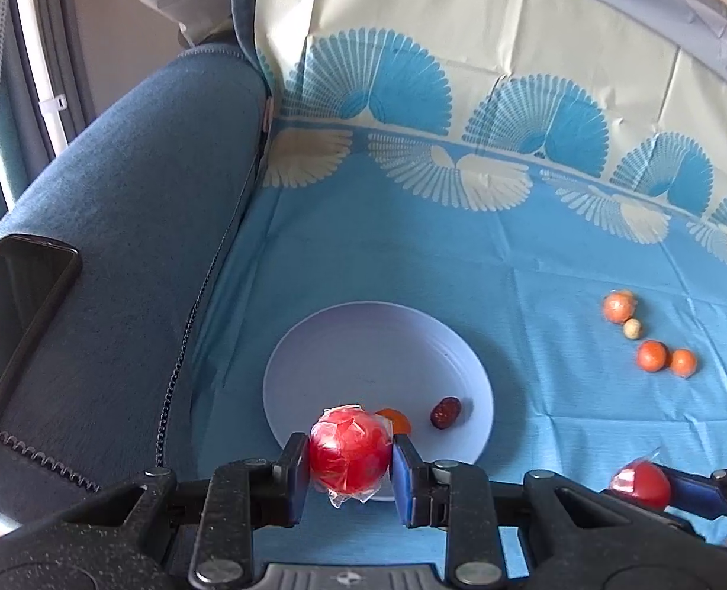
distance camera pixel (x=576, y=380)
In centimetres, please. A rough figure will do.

That's 42 centimetres.

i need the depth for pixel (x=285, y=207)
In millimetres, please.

Approximately 564 millimetres.

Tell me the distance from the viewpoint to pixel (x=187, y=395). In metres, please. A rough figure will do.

The depth is 0.34 metres.

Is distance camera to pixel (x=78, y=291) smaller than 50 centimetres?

yes

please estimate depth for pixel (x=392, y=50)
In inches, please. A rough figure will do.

Looks like 23 inches.

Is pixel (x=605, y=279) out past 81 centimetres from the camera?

no

